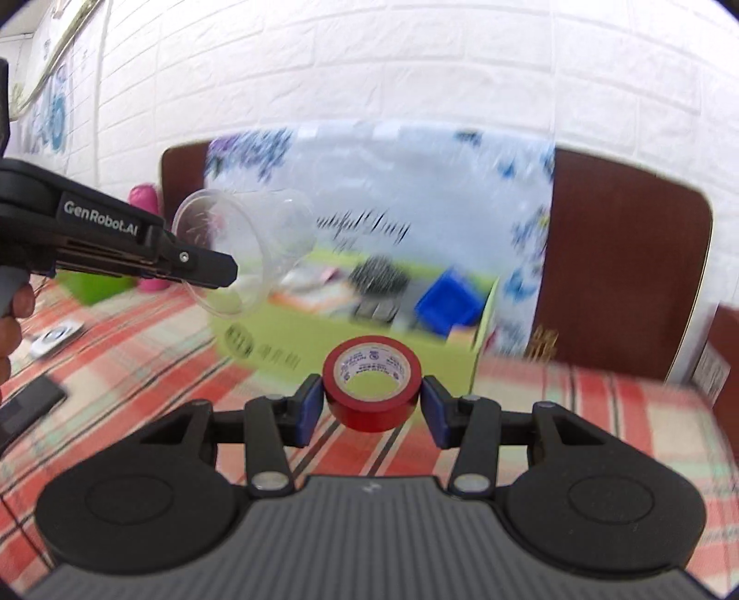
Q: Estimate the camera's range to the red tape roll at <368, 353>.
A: From the lens, the red tape roll at <368, 353> is about 13.2 cm away.
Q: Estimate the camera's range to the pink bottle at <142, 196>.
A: From the lens, the pink bottle at <142, 196> is about 48.5 cm away.
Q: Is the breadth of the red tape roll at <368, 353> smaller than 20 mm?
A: no
